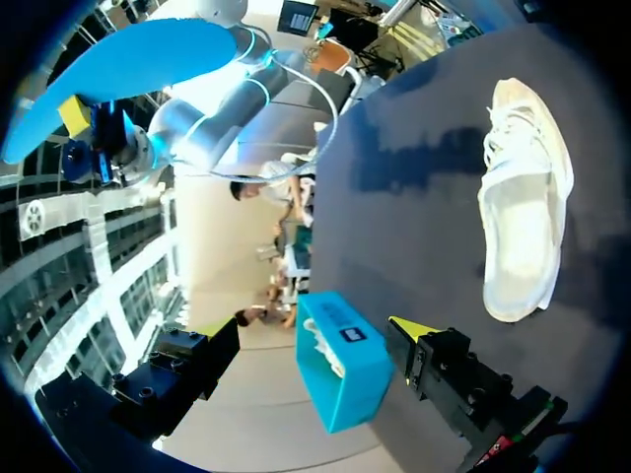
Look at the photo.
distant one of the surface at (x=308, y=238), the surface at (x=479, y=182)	the surface at (x=308, y=238)
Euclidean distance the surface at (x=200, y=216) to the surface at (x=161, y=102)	4.81m
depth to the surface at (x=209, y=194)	2.02m
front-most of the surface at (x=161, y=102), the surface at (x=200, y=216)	the surface at (x=200, y=216)
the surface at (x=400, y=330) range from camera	0.09m
